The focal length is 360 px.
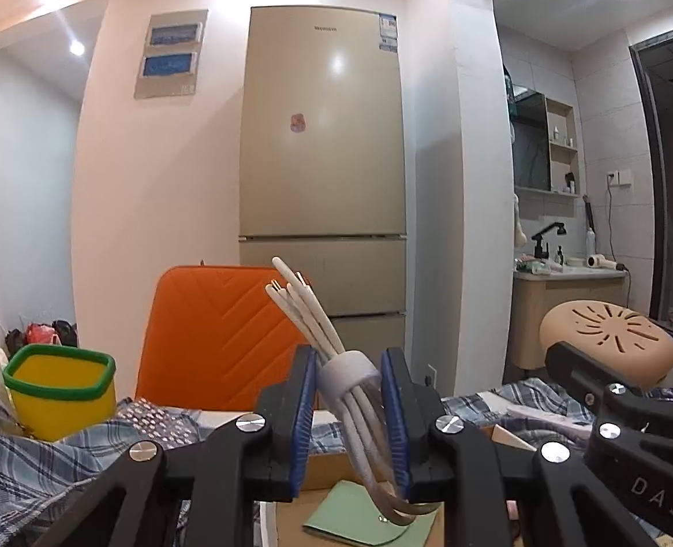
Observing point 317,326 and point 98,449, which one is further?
point 98,449

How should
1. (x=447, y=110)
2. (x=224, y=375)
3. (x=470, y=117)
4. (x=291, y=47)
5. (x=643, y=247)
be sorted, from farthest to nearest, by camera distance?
(x=643, y=247) > (x=447, y=110) > (x=470, y=117) > (x=291, y=47) > (x=224, y=375)

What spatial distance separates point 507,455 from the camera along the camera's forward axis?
2.74 inches

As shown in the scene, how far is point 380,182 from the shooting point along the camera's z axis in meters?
1.080

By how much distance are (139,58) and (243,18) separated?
0.562m

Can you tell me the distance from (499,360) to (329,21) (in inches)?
56.72

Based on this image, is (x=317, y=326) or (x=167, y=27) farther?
(x=167, y=27)

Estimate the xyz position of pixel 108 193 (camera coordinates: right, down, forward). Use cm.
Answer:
(-107.4, -36.7, 139.1)

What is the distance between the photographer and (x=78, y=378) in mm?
336

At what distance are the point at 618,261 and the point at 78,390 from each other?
2.323 metres

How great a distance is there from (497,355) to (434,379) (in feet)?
0.998

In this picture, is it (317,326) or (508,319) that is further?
(508,319)

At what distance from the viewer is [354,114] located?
104.5 cm

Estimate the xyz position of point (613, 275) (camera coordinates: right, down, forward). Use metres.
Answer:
(1.372, 0.021, 1.369)

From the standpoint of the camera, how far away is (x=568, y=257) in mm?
1784

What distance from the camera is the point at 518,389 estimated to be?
18.42 inches

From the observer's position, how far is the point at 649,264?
136.6 cm

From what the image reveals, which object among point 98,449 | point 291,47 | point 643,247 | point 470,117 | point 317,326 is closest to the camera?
point 317,326

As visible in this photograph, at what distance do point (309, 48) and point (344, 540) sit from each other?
4.024 ft

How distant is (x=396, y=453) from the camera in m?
0.079

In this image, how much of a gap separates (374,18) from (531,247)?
1.414m

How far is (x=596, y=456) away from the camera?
0.076 m

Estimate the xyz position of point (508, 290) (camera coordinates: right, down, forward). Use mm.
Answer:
(675, 69, 1283)
